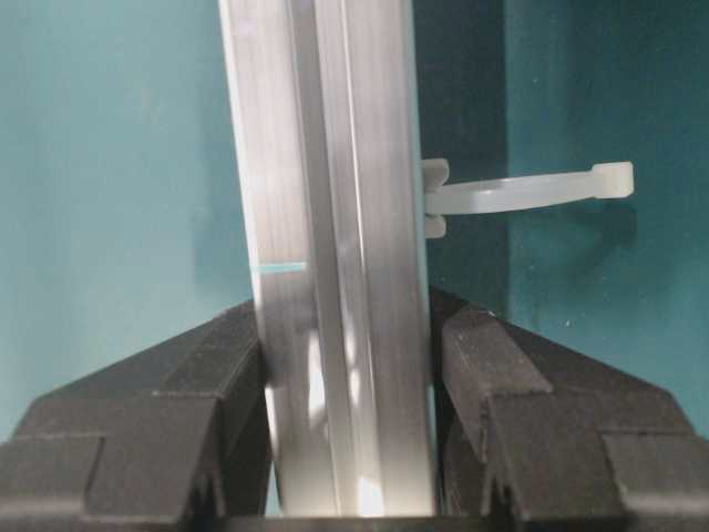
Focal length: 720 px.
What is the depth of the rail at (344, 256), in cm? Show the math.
Real size ≈ 2.7 cm
Edge pixels: (250, 263), (424, 251)
Size in the image = √((424 - 250)² + (263 - 251)²) = 174 px
Depth = focal length · real size / size in the image = 720 · 2.7 / 174 = 11.2 cm
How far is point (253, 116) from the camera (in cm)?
10.9
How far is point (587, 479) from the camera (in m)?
0.071
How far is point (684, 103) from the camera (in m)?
0.144
